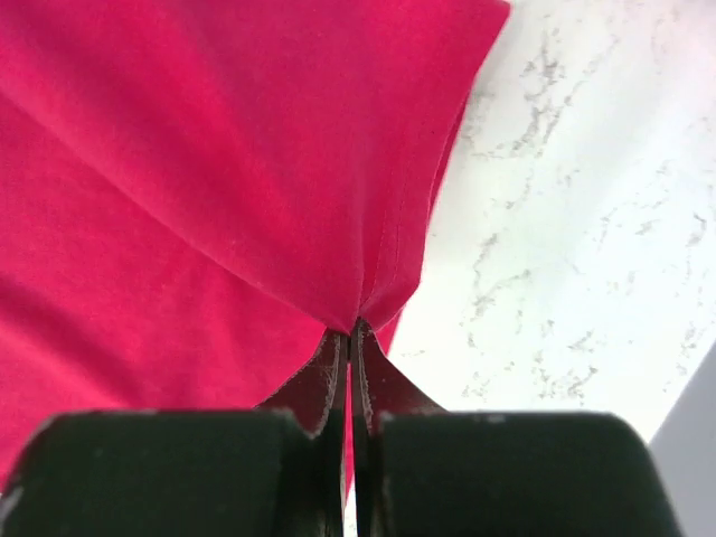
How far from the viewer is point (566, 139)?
21.9 centimetres

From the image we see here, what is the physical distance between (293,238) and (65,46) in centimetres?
10.8

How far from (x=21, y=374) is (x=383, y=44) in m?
0.212

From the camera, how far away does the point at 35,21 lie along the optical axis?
0.151 m

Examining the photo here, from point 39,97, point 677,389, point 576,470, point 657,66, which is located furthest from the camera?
point 677,389

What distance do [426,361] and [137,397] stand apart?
0.489ft

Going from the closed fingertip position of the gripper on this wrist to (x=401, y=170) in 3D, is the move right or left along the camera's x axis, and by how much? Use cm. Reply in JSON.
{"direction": "right", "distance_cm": 2.2}

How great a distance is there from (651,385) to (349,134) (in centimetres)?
27.3

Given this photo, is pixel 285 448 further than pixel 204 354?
No

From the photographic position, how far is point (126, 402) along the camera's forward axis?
7.98 inches

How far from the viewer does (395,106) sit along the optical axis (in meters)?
0.191

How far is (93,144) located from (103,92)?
2.0 centimetres

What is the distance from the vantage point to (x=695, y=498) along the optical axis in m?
0.350

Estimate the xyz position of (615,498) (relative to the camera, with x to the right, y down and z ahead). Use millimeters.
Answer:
(18, 16, 30)

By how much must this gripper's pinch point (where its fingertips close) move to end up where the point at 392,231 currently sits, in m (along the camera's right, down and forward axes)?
(0.018, -0.038, 0.050)

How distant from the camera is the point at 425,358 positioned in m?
0.245

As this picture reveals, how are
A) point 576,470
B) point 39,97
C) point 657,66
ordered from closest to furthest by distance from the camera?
point 576,470
point 39,97
point 657,66

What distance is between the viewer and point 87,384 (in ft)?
0.642

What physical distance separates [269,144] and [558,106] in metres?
0.142

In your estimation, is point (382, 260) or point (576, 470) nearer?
point (576, 470)

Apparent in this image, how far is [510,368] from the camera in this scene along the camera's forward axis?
0.861 ft

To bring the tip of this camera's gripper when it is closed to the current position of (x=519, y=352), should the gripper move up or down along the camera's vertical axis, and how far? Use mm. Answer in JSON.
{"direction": "down", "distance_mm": 29}

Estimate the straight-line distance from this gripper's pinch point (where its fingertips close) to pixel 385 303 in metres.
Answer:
0.050

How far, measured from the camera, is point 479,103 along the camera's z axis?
20.2cm

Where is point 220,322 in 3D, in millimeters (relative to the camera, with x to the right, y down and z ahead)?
(-64, 25, 207)

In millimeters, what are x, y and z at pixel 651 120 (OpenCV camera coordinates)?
(155, -78, 227)

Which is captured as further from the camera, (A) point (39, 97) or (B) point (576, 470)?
(A) point (39, 97)
